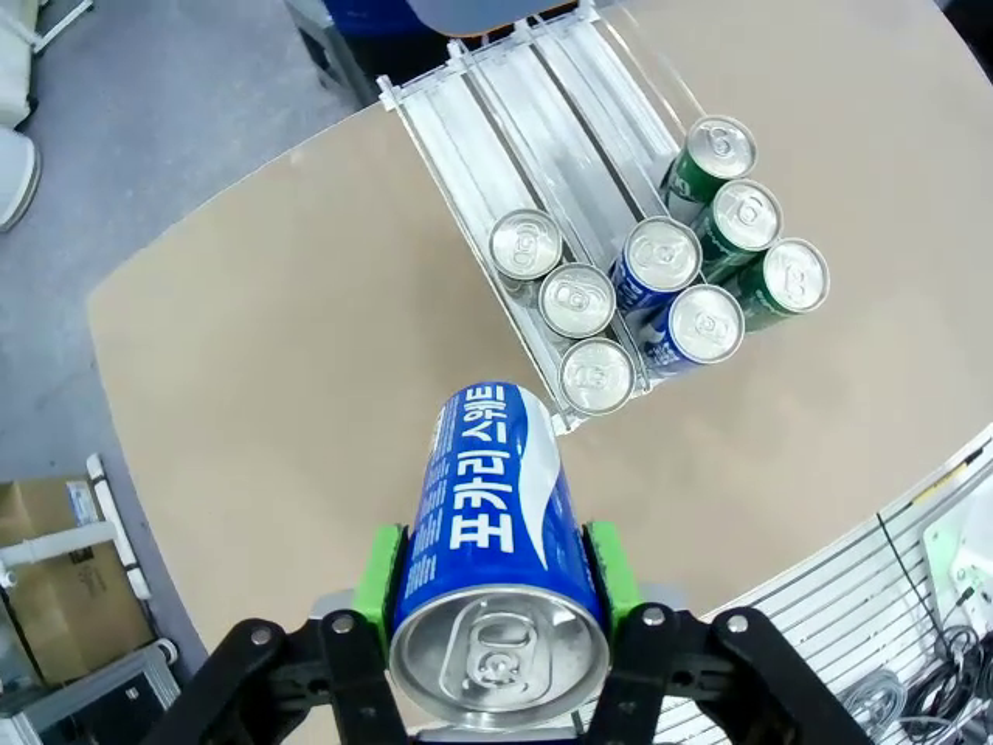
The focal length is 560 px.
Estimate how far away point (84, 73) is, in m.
1.565
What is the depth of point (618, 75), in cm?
49.6
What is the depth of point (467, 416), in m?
0.182
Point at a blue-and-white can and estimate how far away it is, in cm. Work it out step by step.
Position in the image: (698, 329)
Edge pixels: (676, 298), (709, 364)
Apparent span = sqrt((709 - 676)**2 + (364 - 298)**2) = 74 px
Actual span ~ 4.7 cm
Depth = focal length * actual span / apparent span = 560 * 4.7 / 74 = 35.6 cm
